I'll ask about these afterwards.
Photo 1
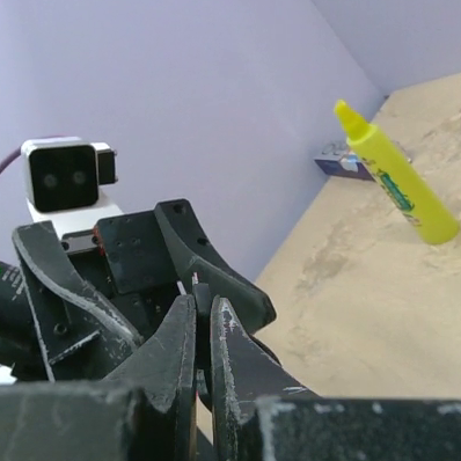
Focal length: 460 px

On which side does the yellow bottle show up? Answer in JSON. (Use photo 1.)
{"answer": "right"}
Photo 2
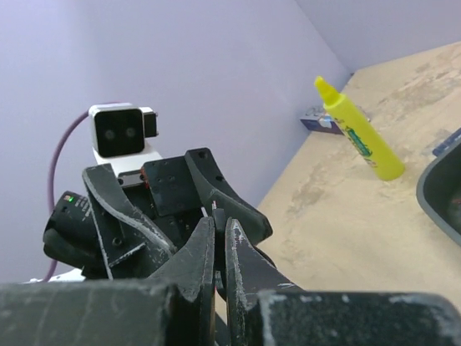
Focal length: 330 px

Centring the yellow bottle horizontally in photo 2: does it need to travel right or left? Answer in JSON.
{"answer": "left"}
